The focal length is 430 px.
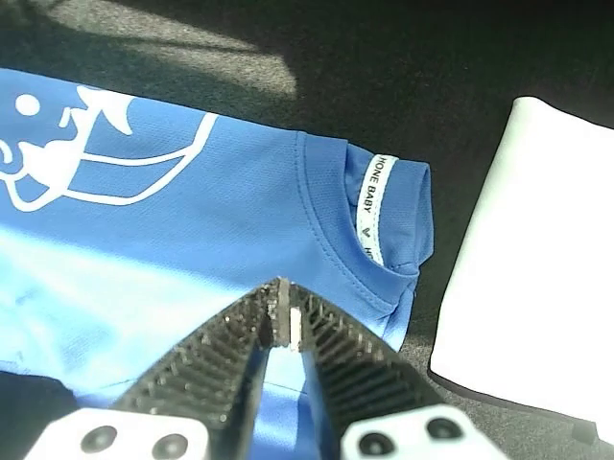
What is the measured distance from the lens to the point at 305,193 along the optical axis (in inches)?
8.30

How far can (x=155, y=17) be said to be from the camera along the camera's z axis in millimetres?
222

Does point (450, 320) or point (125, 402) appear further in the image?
point (450, 320)

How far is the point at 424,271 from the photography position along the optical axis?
0.775 feet

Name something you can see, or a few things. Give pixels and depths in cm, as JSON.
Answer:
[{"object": "white folded shirt", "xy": [537, 287], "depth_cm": 21.9}, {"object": "blue shirt", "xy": [191, 221], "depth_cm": 21.5}]

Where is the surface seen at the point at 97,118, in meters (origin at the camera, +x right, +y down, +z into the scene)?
(-0.099, -0.051, 0.210)

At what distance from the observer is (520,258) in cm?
21.9

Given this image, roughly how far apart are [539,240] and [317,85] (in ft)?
0.450

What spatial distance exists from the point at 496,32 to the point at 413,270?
130mm

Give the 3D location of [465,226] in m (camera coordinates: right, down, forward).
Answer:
(0.087, 0.001, 0.233)

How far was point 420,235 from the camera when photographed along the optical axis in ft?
0.705

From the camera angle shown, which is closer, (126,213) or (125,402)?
(125,402)

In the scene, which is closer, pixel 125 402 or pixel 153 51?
pixel 125 402

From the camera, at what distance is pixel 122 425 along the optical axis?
7.5 centimetres

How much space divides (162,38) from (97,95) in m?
0.044

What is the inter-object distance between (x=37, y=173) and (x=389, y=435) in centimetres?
20.8

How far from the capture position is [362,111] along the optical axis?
0.747 ft

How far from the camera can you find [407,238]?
210mm
